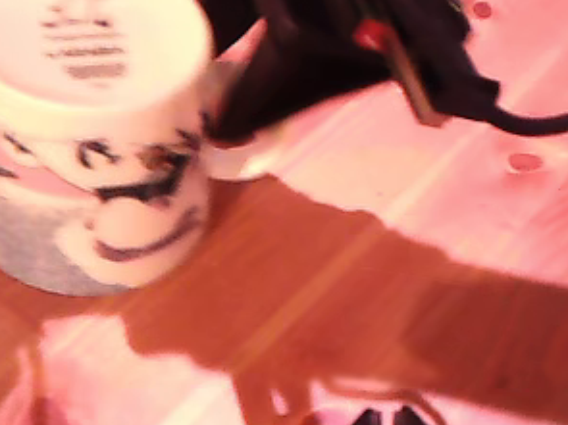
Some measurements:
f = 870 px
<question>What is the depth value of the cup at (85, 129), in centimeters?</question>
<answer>24.8 centimetres.</answer>
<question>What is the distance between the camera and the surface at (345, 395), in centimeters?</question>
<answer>29.2 centimetres.</answer>
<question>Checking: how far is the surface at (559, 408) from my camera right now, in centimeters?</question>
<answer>29.8 centimetres.</answer>
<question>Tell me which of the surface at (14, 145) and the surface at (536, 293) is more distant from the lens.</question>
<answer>The surface at (536, 293).</answer>
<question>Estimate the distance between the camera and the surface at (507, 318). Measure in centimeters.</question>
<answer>32.0 centimetres.</answer>
